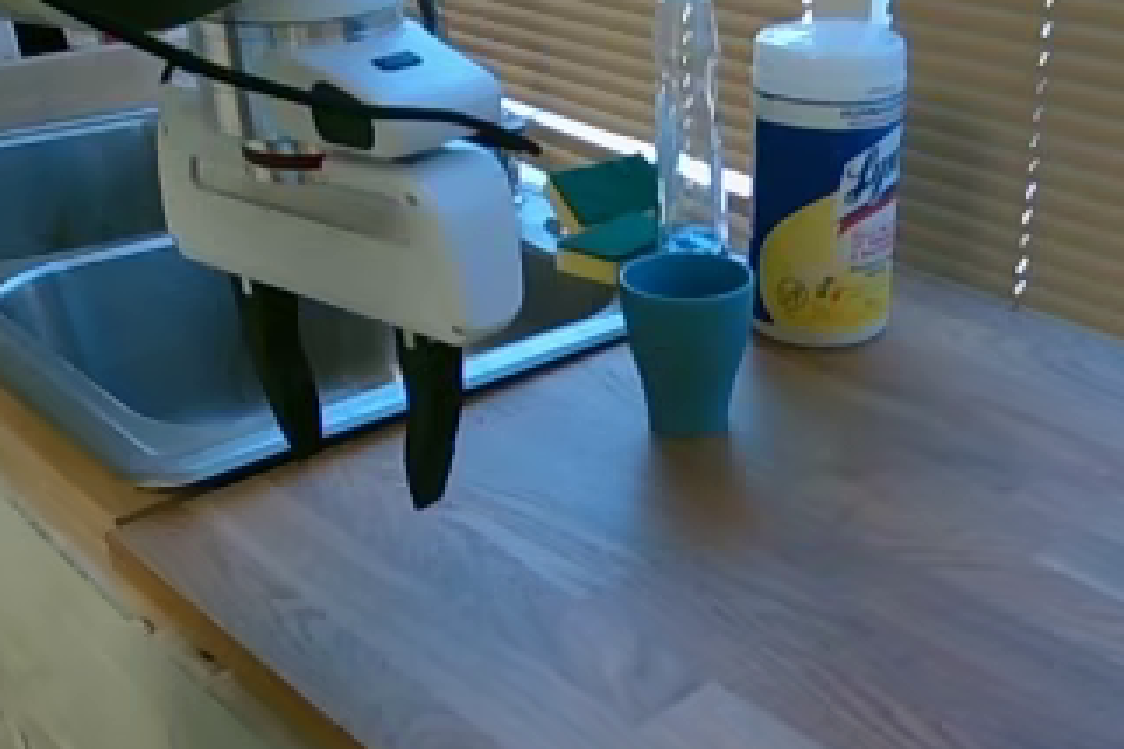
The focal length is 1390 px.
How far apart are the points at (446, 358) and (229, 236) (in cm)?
11.9
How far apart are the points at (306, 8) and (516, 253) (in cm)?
12.0
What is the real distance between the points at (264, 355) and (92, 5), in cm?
23.3
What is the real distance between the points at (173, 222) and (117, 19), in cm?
20.3
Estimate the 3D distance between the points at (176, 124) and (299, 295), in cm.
9.1
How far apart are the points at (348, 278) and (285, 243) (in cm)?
4.0
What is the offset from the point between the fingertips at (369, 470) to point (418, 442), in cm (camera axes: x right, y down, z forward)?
3.5, -1.0, -5.1
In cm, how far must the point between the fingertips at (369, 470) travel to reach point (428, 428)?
6.8
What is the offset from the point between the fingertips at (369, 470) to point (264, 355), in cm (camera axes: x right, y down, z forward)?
-4.8, -5.5, -1.0
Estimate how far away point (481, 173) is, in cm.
55.4
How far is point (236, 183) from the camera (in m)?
0.616
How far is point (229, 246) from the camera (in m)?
0.635
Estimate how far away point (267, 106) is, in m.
0.543
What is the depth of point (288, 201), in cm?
60.0
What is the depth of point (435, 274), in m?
0.560
